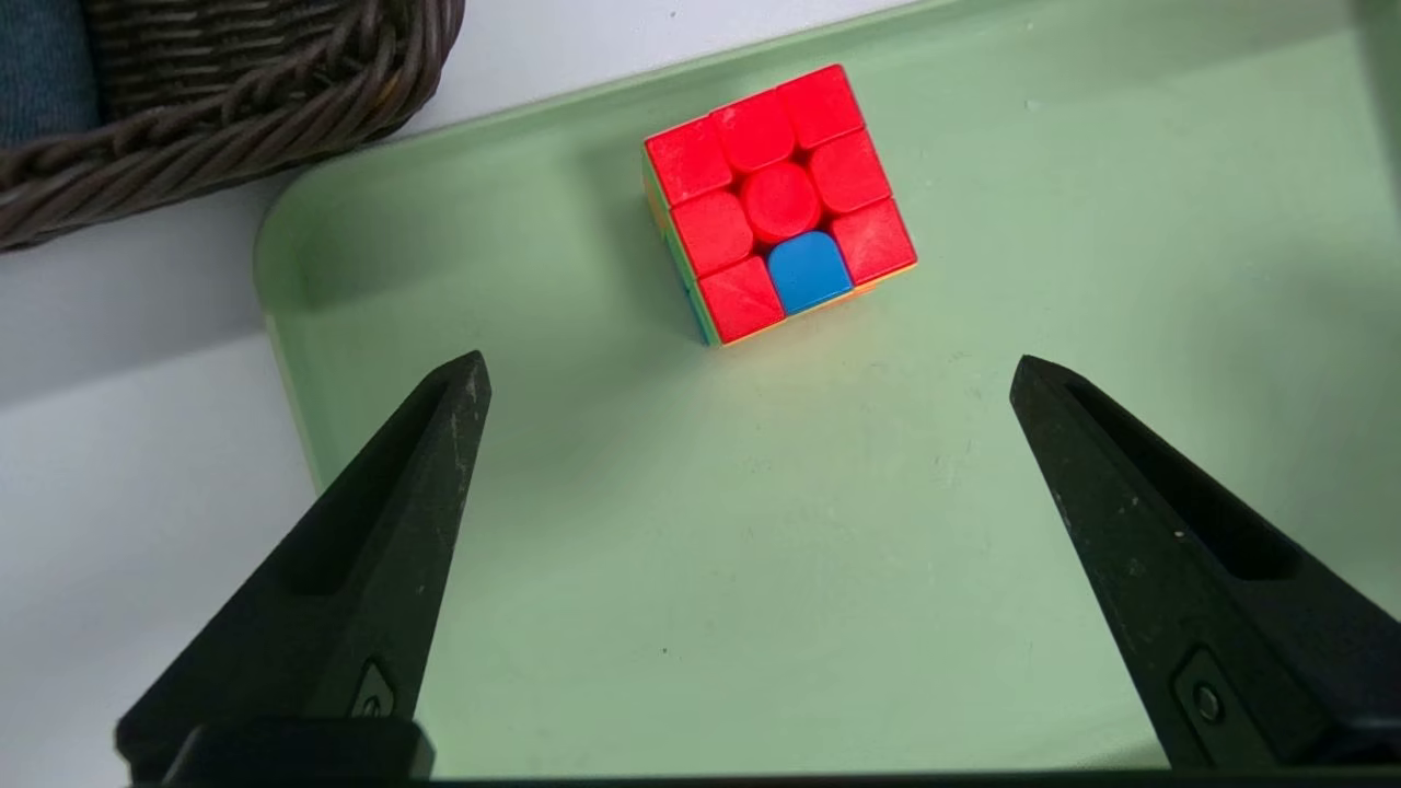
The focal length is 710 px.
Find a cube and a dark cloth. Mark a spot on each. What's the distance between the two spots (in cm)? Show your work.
Cube: at (780, 199), depth ≈ 17.8 cm
Dark cloth: at (38, 67), depth ≈ 18.3 cm
Gap across the image ≈ 19.7 cm
Depth gap = 18.3 − 17.8 = 0.5 cm
Distance = √(gap across the image² + depth gap²) = √(19.7² + 0.5²) = 19.7 cm
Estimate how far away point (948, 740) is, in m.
0.24
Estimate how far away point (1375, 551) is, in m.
0.24
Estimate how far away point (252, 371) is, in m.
0.23
